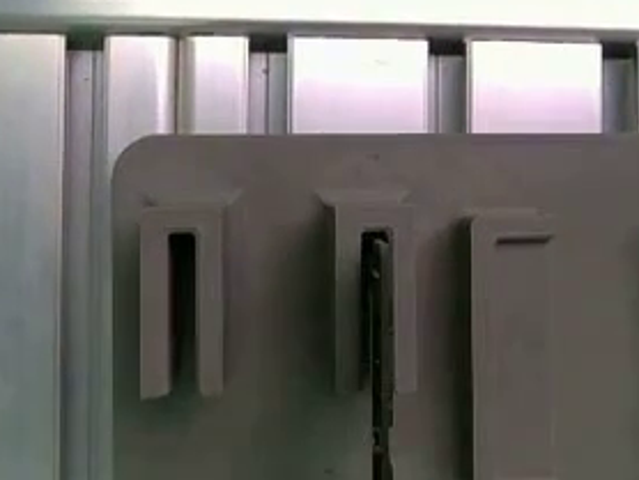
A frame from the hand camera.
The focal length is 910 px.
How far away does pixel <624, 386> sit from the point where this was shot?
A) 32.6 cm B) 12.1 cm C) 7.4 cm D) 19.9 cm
D
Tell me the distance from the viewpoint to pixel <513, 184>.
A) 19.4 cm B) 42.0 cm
A
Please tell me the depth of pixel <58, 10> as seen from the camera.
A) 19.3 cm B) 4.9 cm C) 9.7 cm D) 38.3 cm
A
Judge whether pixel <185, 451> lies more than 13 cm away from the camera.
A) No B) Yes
B
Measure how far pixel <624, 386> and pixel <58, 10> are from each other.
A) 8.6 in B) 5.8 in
B
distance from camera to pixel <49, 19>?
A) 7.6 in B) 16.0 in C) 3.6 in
A
